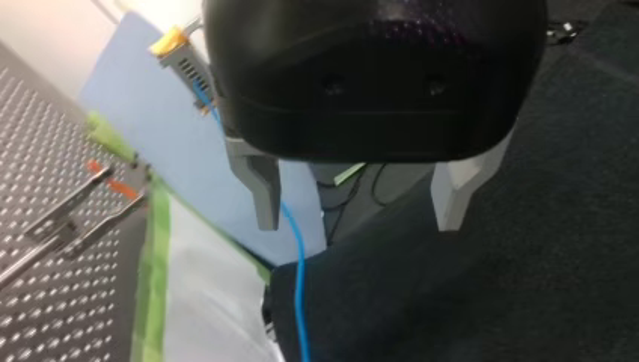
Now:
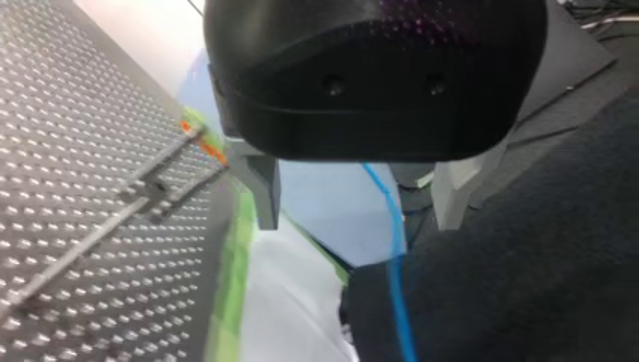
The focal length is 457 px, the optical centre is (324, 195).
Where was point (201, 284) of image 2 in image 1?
[118, 301]
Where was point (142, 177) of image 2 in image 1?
[50, 216]
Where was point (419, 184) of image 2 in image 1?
[337, 181]
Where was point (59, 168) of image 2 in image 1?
out of view
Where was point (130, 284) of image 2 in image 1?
[43, 311]
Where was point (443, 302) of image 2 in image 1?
[360, 295]
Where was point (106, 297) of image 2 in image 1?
[18, 329]
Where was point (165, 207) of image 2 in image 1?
[78, 243]
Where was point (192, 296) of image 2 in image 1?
[110, 315]
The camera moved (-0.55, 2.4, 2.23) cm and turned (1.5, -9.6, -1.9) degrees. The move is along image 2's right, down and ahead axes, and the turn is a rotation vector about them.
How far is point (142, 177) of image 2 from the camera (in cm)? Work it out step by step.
Match in image 1: (50, 216)
Lens distortion: small
With the camera's turn undone = (50, 216) rotated by (-1.5, 9.6, 1.9) degrees = (144, 219)
Parallax in y = 219 − 177 = 42 px
Pixels from centre = 219 − 195 = 24 px
Depth = (focal length × move down − pixels from centre × move ahead) / parallax = (457 × 2.4 − 24 × 2.23) / 42 = (1096.8 − 53.52) / 42 = 1043.28 / 42 = 24.8 cm
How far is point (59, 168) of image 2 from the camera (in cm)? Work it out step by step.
Match in image 1: out of view, so can't triangulate
Estimated depth ≈ 39.3 cm
